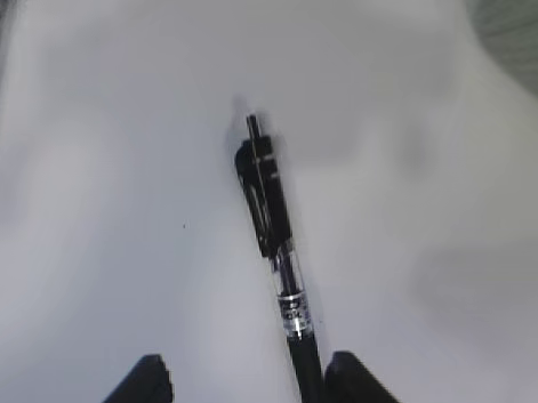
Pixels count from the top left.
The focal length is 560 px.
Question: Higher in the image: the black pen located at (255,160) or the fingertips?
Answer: The black pen located at (255,160).

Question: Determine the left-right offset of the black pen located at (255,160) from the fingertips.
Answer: 0.3 inches to the right.

